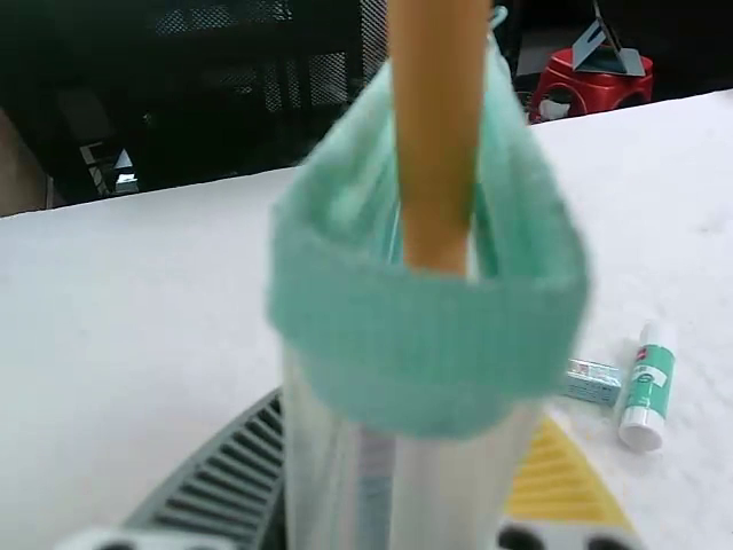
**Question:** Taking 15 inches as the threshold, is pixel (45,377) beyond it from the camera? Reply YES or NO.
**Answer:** NO

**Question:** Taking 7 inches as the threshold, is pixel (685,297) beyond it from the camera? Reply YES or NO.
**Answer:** YES

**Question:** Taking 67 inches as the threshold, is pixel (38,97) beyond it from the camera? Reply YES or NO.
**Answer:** NO

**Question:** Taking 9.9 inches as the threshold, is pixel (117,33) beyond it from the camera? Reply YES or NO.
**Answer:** YES

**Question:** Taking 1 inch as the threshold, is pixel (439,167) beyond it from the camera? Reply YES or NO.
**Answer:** YES

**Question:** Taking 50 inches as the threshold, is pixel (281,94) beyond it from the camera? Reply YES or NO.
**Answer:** NO

